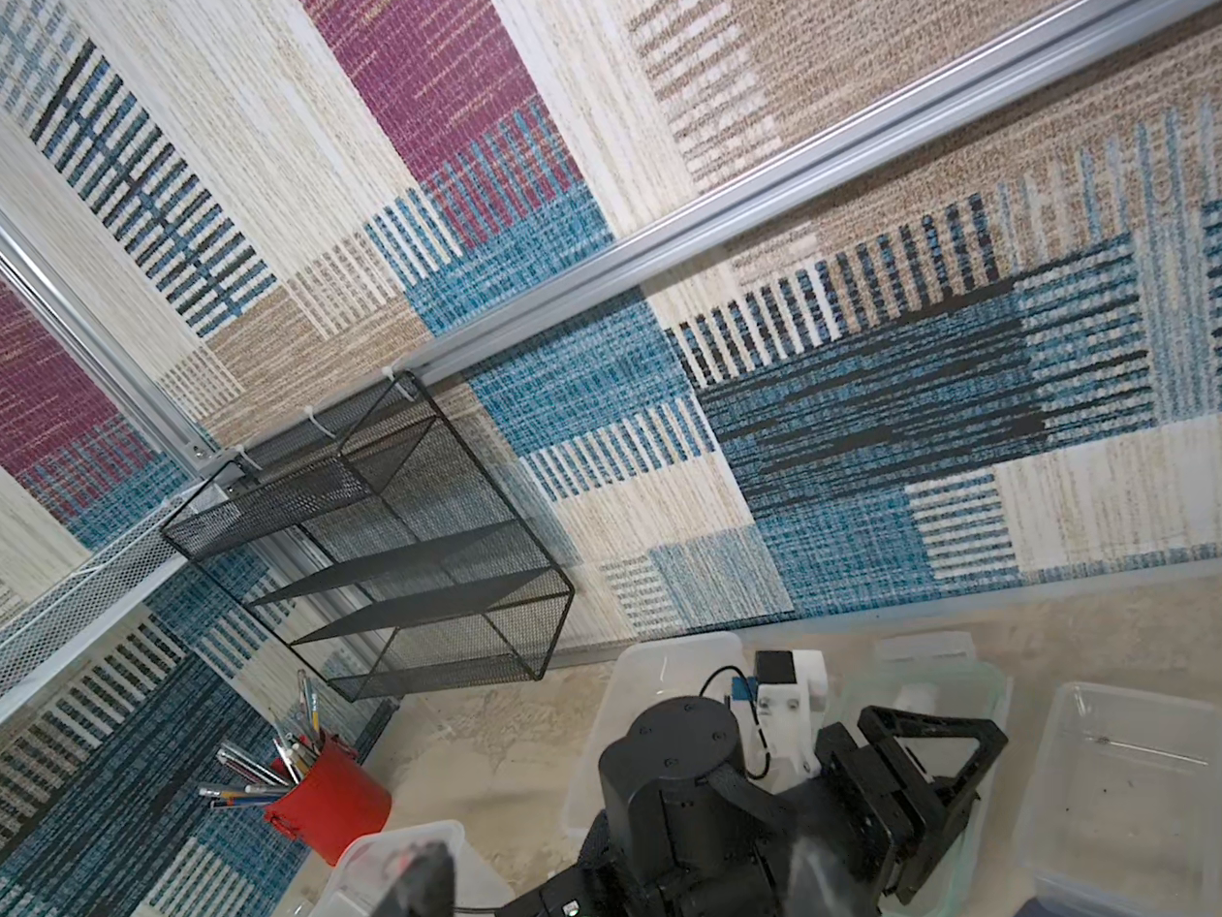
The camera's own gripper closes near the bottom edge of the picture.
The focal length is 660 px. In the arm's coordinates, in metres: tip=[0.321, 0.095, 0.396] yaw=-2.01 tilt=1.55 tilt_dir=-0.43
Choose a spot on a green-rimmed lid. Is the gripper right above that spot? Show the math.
Green-rimmed lid: pixel (941, 904)
Where the gripper would land: below the picture
Error right in the picture ~ 0.029 m
Error up in the picture ~ 0.207 m
Picture right, in the arm's axes = (cos(yaw), sin(yaw)) = (cos(-2.01), sin(-2.01)) = (-0.425, -0.905)
Picture up, in the arm's axes = (-sin(yaw), cos(yaw)) = (0.905, -0.425)
Move = error right * picture right + error up * picture up = 0.029 * (-0.425, -0.905) + 0.207 * (0.905, -0.425) = (0.175, -0.114) m
Goal = tip + move = (0.321, 0.095) + (0.175, -0.114) = (0.496, -0.019) m
Distance to move = sqrt(0.175**2 + (-0.114)**2) = 0.209 m
Lined up (within 0.02 m)? 0.209 >= 0.02, so no
